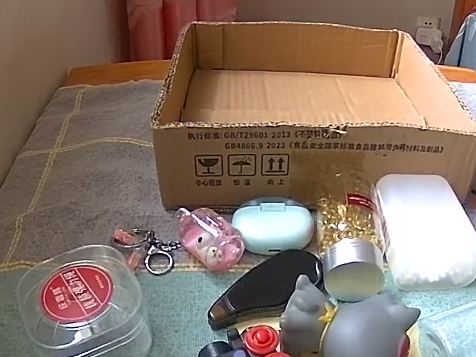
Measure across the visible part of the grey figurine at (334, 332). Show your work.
Real span ~ 7.0 cm
Opposite edges: (282, 314), (402, 355)
Span in pixels = sqrt((402 - 282)**2 + (355 - 314)**2) = 127 px
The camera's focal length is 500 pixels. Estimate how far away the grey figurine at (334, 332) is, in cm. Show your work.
Depth = focal length * real span / span in pixels = 500 * 7.0 / 127 = 27.6 cm
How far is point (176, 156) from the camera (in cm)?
35.0
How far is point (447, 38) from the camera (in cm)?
146.9
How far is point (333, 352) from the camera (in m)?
0.260
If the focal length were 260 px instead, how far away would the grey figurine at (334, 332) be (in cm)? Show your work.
Depth = focal length * real span / span in pixels = 260 * 7.0 / 127 = 14.3 cm
